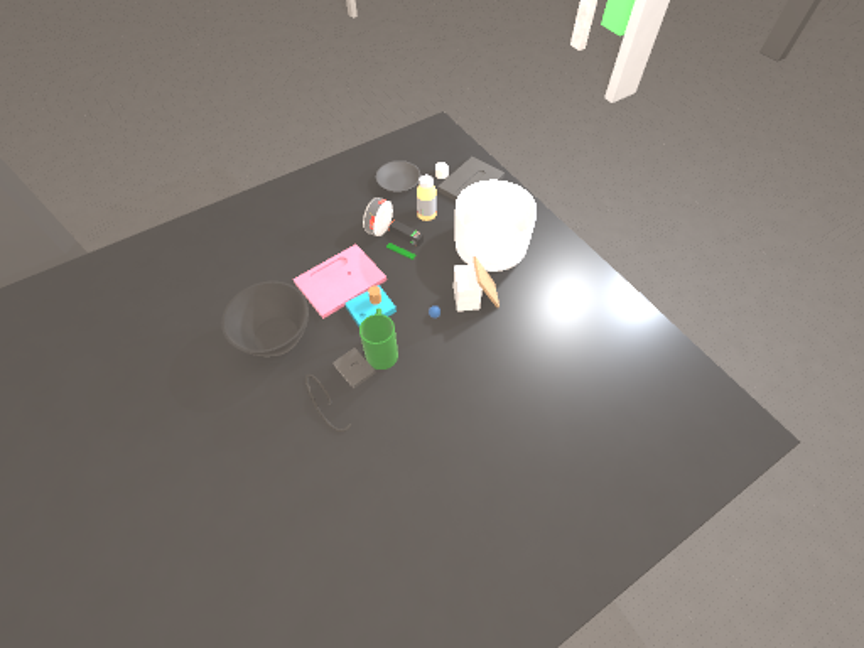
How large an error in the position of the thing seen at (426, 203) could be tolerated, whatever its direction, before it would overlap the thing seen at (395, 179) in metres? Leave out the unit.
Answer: 0.05
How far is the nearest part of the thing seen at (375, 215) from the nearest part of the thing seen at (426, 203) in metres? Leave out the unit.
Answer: 0.06
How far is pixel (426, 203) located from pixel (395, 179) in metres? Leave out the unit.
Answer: 0.17
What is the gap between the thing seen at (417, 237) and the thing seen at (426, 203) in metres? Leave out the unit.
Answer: 0.05
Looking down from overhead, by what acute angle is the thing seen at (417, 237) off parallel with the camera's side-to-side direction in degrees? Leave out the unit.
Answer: 35
